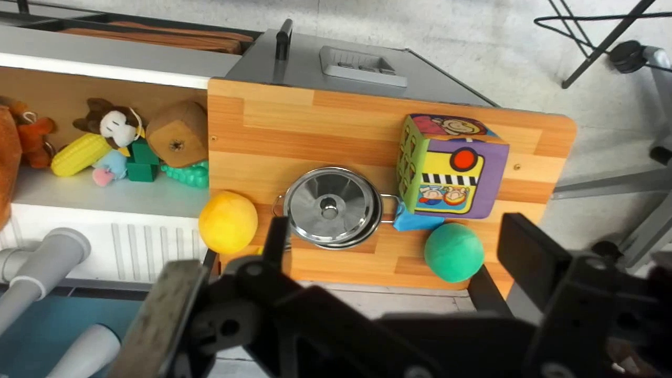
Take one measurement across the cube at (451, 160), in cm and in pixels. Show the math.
Real size ≈ 10.4 cm
Opposite edges: (445, 217), (457, 116)
Apparent size = sqrt((457 - 445)^2 + (217 - 116)^2) = 102 px
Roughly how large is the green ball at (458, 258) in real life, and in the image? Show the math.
Real size ≈ 6.3 cm
Opposite edges: (435, 229), (471, 275)
Apparent size = sqrt((471 - 435)^2 + (275 - 229)^2) = 58 px
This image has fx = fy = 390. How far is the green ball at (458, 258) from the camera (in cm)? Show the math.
Depth = focal length * real size / apparent size = 390 * 6.3 / 58 = 42.4 cm
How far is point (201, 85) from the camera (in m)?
0.387
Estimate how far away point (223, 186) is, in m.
0.428
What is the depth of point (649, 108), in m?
1.028
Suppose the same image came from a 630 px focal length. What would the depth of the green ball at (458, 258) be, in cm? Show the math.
Depth = focal length * real size / apparent size = 630 * 6.3 / 58 = 68.4 cm
